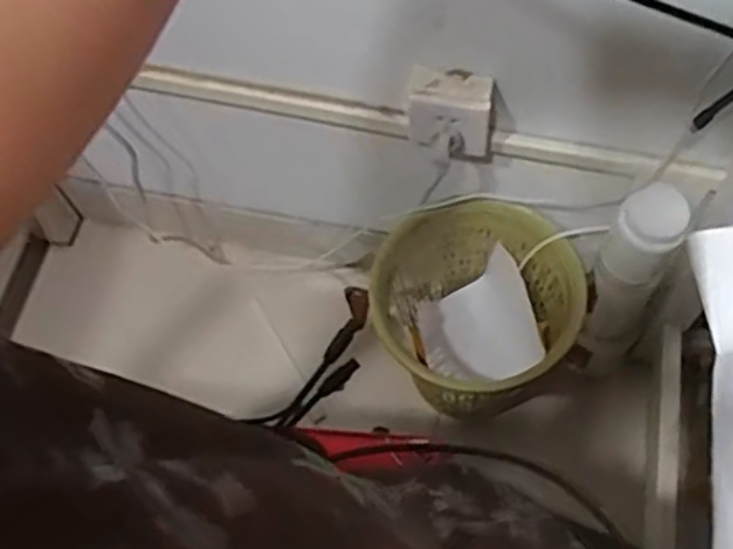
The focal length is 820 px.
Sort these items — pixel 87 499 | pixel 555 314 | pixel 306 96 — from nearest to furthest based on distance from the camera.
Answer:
pixel 87 499 < pixel 306 96 < pixel 555 314

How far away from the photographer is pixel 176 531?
22.1cm

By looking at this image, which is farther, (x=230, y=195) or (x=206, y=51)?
(x=230, y=195)

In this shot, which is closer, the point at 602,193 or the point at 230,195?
the point at 602,193

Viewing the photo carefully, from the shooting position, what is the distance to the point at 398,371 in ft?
4.265

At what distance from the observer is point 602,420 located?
3.964ft

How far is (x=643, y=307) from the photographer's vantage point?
3.480 ft

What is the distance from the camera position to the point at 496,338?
127.8cm

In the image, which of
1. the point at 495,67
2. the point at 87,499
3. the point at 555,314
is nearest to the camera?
the point at 87,499

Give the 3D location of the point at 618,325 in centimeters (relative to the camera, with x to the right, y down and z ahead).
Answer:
(34.3, 6.9, 108.9)

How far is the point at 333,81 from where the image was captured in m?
0.930

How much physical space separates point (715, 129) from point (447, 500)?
559mm

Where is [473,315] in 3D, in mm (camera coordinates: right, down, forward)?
(165, 64, 1261)

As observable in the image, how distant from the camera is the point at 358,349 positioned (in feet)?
4.323

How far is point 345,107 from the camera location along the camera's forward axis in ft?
3.156

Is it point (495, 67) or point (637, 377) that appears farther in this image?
point (637, 377)

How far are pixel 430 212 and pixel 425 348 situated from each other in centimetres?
22.0

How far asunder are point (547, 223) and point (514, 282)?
18.9 centimetres

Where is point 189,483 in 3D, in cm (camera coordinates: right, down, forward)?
(-4.7, 5.7, 23.0)

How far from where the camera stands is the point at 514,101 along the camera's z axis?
35.40 inches

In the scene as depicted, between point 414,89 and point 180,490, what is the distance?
689mm

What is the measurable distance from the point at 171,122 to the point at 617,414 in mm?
764

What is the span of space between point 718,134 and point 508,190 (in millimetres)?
266
